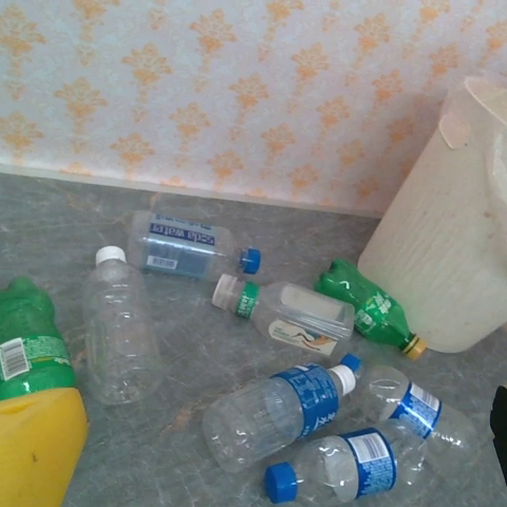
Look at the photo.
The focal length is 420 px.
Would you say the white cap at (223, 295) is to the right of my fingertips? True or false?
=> false
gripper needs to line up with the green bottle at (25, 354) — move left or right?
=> left
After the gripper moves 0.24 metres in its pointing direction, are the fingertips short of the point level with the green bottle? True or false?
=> false
